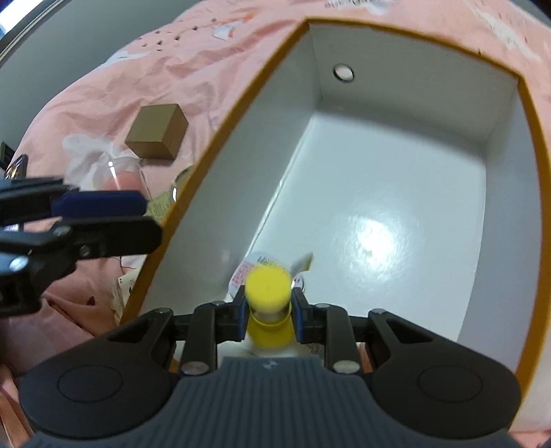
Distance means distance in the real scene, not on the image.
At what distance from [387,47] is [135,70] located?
372 mm

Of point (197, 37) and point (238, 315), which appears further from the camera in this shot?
point (197, 37)

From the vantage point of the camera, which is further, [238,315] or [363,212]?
[363,212]

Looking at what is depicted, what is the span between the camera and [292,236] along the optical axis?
0.23 metres

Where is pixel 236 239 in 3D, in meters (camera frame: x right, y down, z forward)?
(-0.025, 0.003, 0.210)

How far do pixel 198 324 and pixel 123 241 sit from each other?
0.175ft

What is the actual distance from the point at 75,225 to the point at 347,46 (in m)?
0.26

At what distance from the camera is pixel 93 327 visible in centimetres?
21.2

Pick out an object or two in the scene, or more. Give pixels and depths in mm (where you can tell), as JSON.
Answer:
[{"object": "yellow-capped bottle", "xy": [267, 293], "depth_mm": 114}, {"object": "brown cube box", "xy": [158, 136], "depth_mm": 263}, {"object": "pink label", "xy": [248, 267]}]

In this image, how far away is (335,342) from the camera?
7.1cm

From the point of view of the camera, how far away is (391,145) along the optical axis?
0.777ft

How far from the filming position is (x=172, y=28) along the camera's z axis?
45.1cm

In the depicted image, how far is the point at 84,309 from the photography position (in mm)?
213

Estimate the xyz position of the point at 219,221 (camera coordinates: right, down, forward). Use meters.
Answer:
(-0.033, -0.010, 0.177)

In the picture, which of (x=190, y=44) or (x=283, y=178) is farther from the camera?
(x=190, y=44)

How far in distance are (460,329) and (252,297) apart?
0.18m

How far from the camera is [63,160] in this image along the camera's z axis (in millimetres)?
254

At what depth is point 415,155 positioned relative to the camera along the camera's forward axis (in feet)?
0.74
